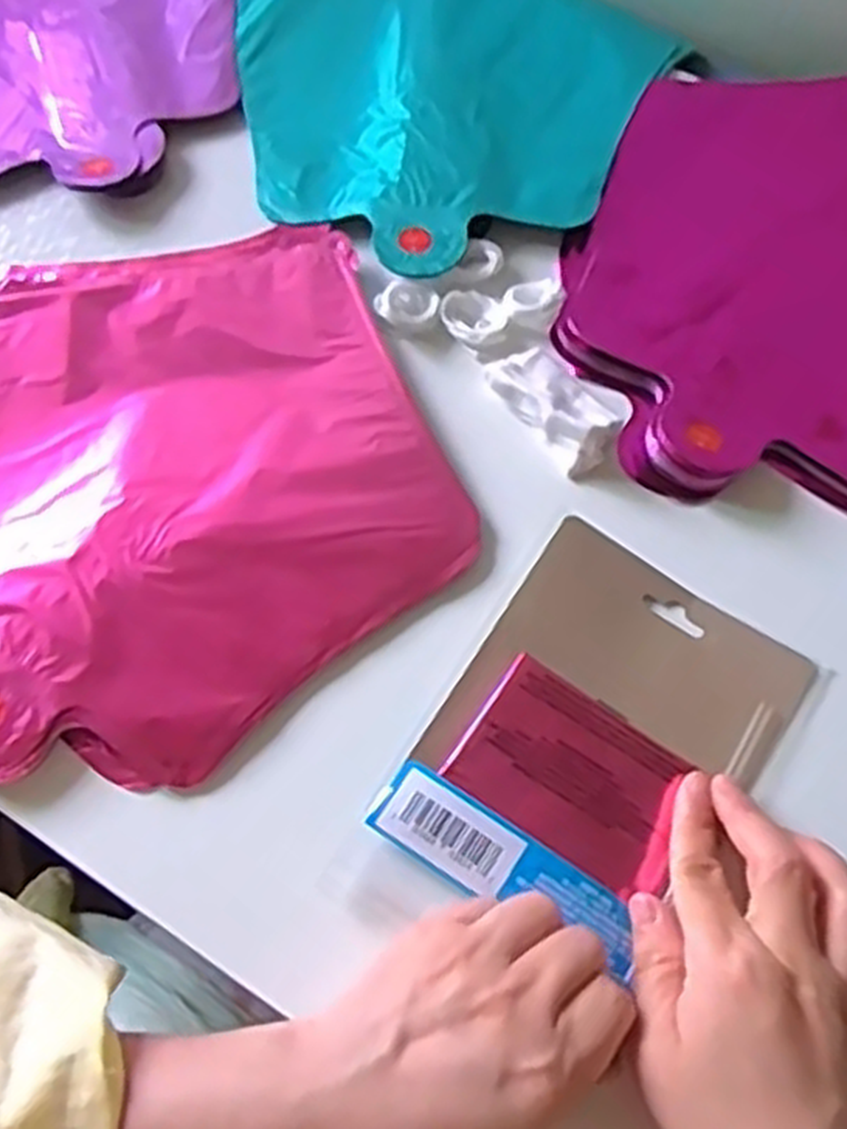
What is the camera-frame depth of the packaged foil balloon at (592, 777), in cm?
39.3
